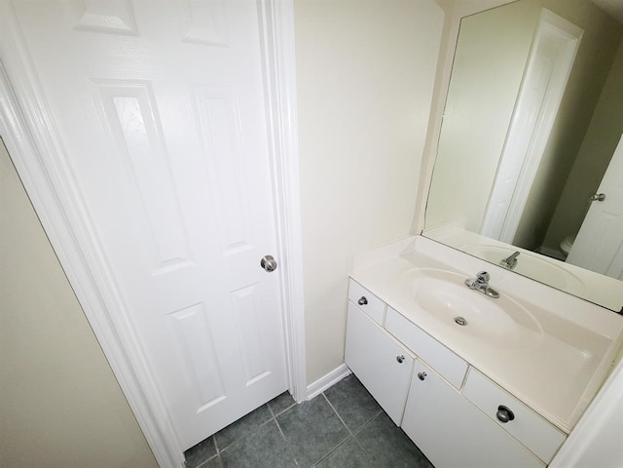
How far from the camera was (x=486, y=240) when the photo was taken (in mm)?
1177

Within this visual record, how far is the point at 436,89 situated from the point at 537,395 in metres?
1.24

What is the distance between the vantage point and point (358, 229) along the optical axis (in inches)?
46.4

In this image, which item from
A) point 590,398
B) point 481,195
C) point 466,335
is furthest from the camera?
point 481,195

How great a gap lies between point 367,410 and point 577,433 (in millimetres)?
1147

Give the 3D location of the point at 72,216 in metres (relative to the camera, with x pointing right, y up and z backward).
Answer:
(-0.63, 0.04, -0.63)

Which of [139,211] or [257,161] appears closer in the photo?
[139,211]

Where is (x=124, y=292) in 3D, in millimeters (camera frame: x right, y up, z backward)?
(-621, -192, -793)

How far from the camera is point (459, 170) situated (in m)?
1.25

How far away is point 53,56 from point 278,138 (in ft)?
1.88

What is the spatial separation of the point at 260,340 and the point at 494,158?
4.71ft

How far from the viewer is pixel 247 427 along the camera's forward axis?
128cm

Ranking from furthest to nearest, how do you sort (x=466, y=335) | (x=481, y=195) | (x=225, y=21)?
(x=481, y=195), (x=466, y=335), (x=225, y=21)

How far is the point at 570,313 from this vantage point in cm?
91

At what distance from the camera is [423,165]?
1285mm

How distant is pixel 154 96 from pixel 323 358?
1.41 metres

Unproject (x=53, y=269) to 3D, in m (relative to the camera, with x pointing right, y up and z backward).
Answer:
(-0.68, -0.09, -0.63)

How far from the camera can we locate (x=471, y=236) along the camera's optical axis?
1229 mm

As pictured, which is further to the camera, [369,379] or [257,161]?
[369,379]

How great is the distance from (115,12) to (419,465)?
1.97 metres

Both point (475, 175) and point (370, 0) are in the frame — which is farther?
point (475, 175)

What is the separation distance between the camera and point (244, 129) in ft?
2.75

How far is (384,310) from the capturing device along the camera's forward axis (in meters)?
1.08
